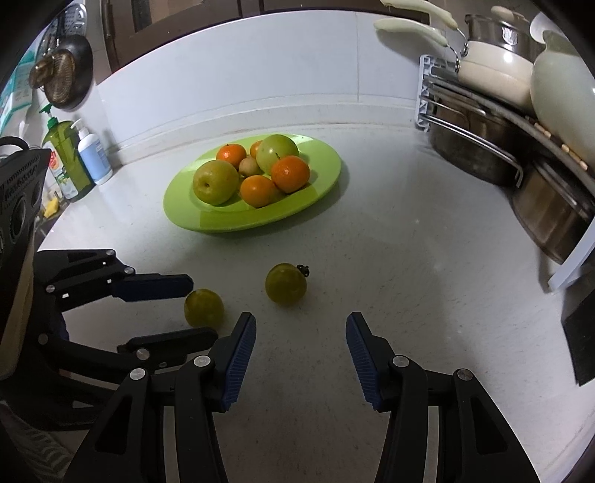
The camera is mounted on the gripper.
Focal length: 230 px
In this wrist-camera shot, is the orange at <290, 173> to the right or the left of the green plate at <182, 207>?
A) right
B) left
=> A
Please say whether the orange at <290, 173> is too wide for gripper fingers that open to 1 inch.
A) Yes
B) No
=> A
